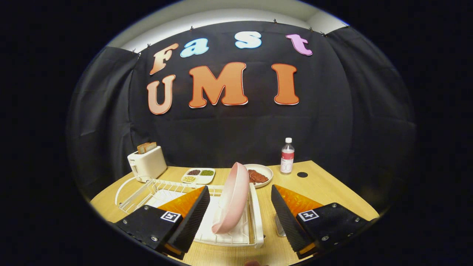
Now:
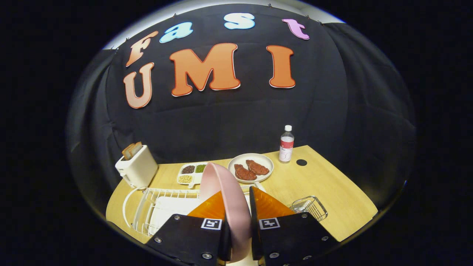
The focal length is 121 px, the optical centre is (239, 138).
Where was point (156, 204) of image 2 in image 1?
[155, 194]
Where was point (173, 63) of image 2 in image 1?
[192, 78]
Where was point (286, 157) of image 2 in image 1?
[287, 168]
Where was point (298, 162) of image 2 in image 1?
[298, 174]
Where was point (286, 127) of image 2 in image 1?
[287, 139]
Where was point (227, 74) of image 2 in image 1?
[237, 91]
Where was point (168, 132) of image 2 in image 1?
[181, 138]
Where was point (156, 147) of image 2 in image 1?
[169, 150]
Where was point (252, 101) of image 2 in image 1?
[258, 116]
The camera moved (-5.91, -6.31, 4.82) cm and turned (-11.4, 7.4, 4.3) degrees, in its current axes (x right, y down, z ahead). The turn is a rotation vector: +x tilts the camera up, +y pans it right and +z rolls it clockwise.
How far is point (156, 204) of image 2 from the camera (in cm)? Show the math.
Same point in image 1: (155, 194)
Lens distortion: too large to triangulate
Estimated depth ≈ 30.4 cm
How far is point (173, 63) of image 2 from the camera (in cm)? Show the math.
Same point in image 1: (192, 78)
Lens distortion: too large to triangulate
Estimated depth ≈ 44.6 cm
